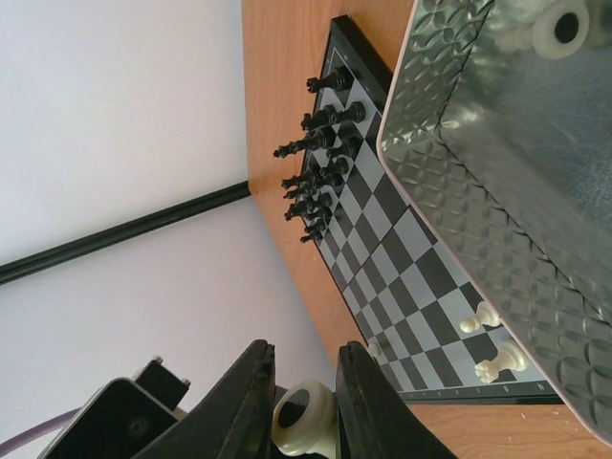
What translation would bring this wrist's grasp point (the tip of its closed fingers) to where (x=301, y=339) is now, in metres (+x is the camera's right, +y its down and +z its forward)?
(-0.010, 0.208, 0.706)

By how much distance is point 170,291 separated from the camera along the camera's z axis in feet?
2.689

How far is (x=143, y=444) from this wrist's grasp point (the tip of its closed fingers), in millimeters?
107

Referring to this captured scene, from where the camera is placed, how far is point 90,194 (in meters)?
0.707

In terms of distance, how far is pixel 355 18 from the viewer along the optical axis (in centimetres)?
27.0

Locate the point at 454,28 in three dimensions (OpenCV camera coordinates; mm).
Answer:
(68, -91, 170)

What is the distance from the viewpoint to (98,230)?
32.30 inches

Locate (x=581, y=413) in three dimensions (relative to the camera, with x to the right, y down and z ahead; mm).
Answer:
(108, 73, 145)

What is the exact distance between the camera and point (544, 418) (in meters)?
0.236

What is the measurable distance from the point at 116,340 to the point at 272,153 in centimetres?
51.6

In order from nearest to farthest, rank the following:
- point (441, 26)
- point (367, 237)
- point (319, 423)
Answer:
point (319, 423) < point (441, 26) < point (367, 237)

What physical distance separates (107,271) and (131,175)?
247 mm

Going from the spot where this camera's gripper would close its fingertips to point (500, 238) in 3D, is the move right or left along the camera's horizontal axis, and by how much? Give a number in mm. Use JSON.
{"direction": "right", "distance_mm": 99}

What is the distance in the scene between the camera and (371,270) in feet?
1.180

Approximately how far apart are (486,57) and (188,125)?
0.585 meters

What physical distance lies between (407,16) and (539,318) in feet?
0.601

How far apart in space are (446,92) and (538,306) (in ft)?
0.390

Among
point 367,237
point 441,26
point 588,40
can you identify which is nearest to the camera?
point 588,40

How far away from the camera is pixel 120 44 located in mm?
487

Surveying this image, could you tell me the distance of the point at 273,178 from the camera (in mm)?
646

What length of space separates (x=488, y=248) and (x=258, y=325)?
678 millimetres

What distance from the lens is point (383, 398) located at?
0.203 ft

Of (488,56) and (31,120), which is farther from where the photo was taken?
(31,120)

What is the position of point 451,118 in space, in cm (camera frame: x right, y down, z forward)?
(8.4, -6.3, 21.3)

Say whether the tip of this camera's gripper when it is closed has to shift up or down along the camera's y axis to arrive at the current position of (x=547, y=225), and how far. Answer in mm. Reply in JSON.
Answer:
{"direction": "up", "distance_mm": 34}

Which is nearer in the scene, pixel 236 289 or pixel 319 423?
pixel 319 423

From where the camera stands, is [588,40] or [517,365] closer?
[588,40]
